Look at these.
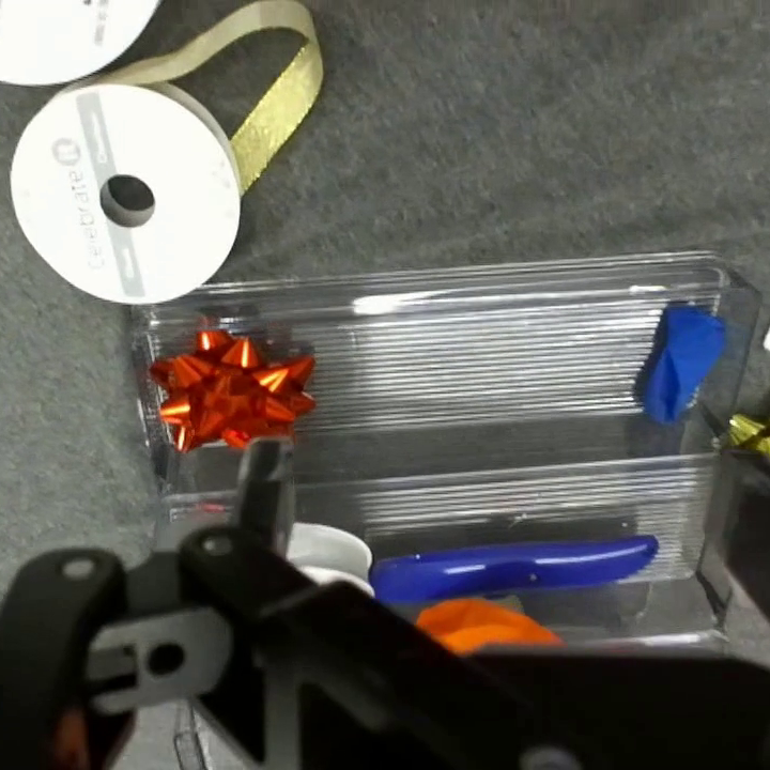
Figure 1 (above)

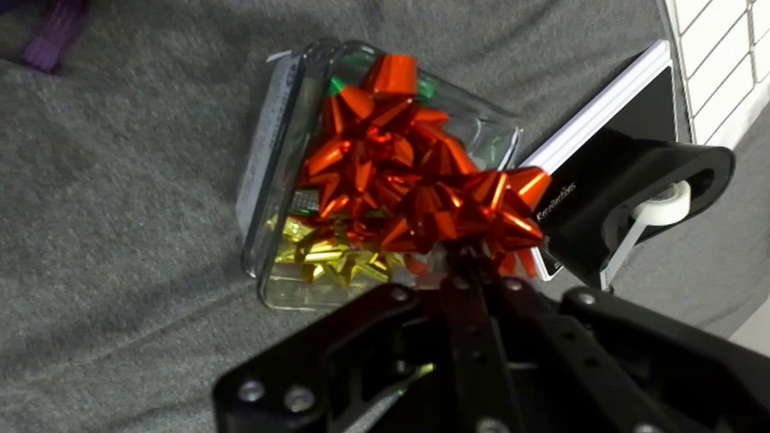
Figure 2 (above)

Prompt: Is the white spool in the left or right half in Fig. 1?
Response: Left.

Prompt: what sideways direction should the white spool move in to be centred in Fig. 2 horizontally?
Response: Left.

